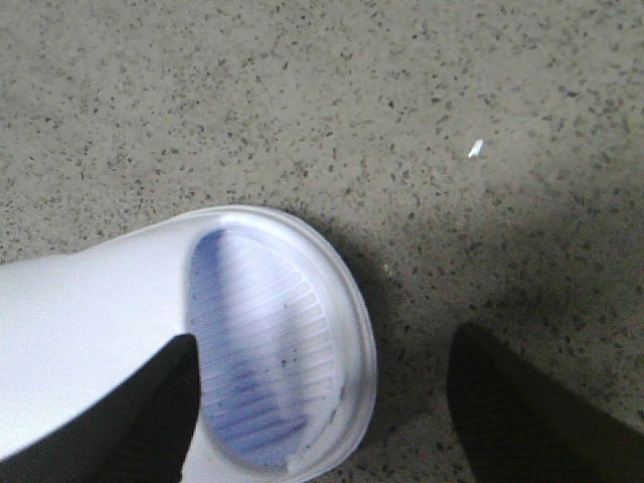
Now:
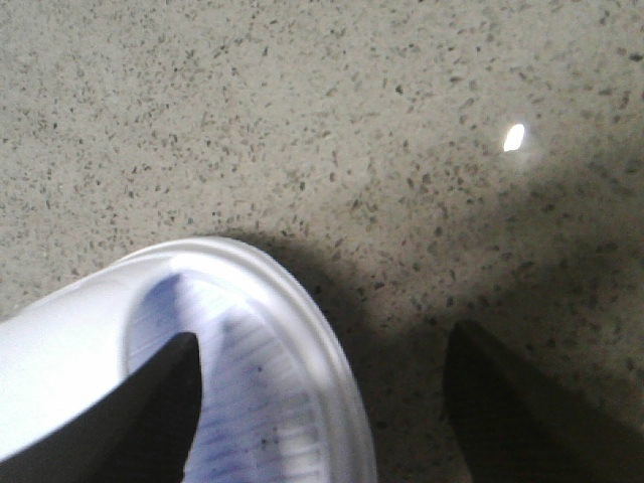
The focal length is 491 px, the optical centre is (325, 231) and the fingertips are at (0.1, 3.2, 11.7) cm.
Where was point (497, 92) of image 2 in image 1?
[467, 111]
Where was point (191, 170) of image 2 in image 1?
[213, 155]
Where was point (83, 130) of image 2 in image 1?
[120, 116]
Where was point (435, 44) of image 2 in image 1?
[422, 72]
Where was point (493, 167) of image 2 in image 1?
[458, 169]
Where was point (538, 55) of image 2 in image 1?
[500, 86]
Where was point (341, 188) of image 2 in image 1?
[337, 178]
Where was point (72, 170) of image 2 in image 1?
[107, 149]
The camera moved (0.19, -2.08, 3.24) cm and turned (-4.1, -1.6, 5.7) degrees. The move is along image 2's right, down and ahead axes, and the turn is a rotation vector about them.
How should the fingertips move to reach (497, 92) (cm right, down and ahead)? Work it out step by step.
Same point in image 1: (467, 111)
Lens distortion: small
Without the rotation = (467, 111) rotated by (4.1, 1.6, -5.7) degrees = (470, 57)
Shift in y = 57 − 92 = -35 px
Pixels from centre = 57 − 231 = -174 px
Depth = (focal length × move down − pixels from centre × move ahead) ÷ shift = (491 × (-2.08) − (-174) × 3.24) ÷ (-35) = (-1021.28 − (-563.76)) ÷ (-35) = -457.52 ÷ (-35) = 13.1 cm
Right of the camera = (x − centre x) × depth ÷ focal length = (497 − 325) × 13.1 ÷ 491 = 4.6 cm
Down from the camera = (y − centre y) × depth ÷ focal length = (92 − 231) × 13.1 ÷ 491 = -3.7 cm
Offset = (right, down, depth) − fingertips = (4.6, -3.7, 13.1) − (0.1, 3.2, 11.7) = (4.5, -6.9, 1.4) cm
Is that point where the fingertips would close? no
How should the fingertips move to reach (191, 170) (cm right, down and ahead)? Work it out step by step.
Same point in image 1: (213, 155)
Lens distortion: small
Without the rotation = (213, 155) rotated by (4.1, 1.6, -5.7) degrees = (217, 130)
Shift in y = 130 − 170 = -40 px
Pixels from centre = 130 − 231 = -101 px
Depth = (focal length × move down − pixels from centre × move ahead) ÷ shift = (491 × (-2.08) − (-101) × 3.24) ÷ (-40) = (-1021.28 − (-327.24)) ÷ (-40) = -694.04 ÷ (-40) = 17.4 cm
Right of the camera = (x − centre x) × depth ÷ focal length = (191 − 325) × 17.4 ÷ 491 = -4.7 cm
Down from the camera = (y − centre y) × depth ÷ focal length = (170 − 231) × 17.4 ÷ 491 = -2.2 cm
Offset = (right, down, depth) − fingertips = (-4.7, -2.2, 17.4) − (0.1, 3.2, 11.7) = (-4.8, -5.4, 5.7) cm
Is that point where the fingertips would close? no
